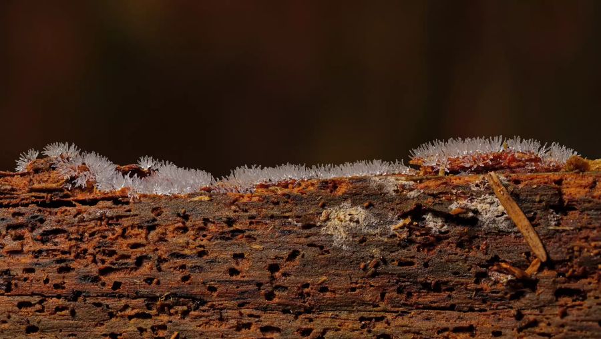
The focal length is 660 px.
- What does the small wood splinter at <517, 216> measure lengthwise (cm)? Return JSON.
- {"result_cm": 1.1}
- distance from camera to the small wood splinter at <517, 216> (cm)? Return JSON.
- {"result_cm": 7.3}
